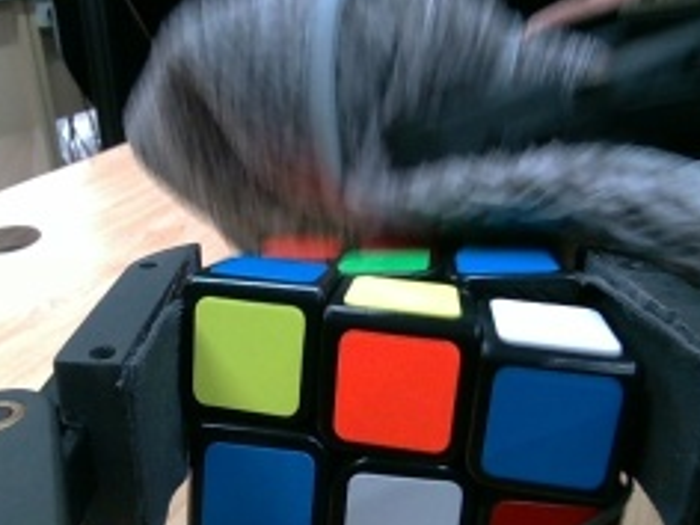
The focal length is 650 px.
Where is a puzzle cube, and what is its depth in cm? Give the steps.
Location: (393, 446)
Endpoints: (191, 441), (615, 441)
Size in pixels = 615 - 191 = 424 px
Real size: about 5.7 cm
Depth = focal length * real size / size in pixels = 650 * 5.7 / 424 = 8.7 cm
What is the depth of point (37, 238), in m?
0.478
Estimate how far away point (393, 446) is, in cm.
8.7
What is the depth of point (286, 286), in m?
0.086
